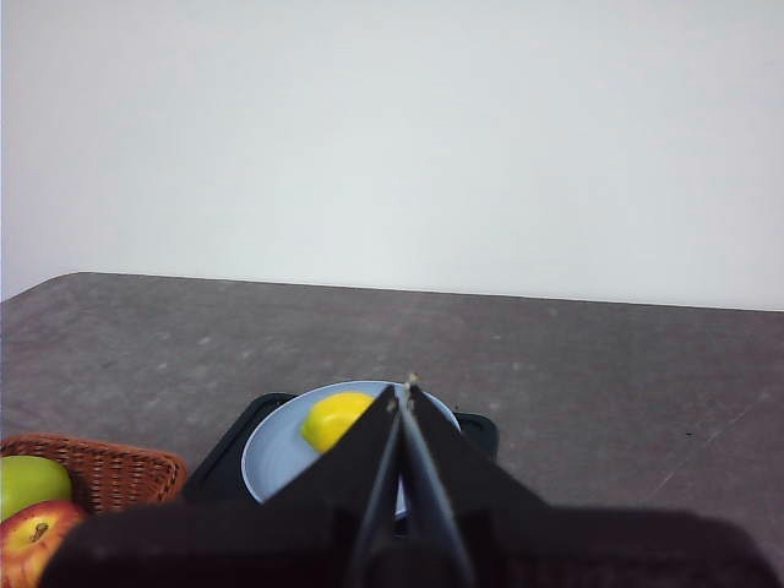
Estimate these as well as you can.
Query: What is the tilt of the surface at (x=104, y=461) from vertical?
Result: 18 deg
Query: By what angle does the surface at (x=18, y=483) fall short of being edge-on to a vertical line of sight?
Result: 58 deg
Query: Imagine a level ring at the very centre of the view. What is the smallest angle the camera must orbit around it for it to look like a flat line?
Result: 26 deg
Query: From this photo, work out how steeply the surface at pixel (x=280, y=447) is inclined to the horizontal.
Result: 25 deg
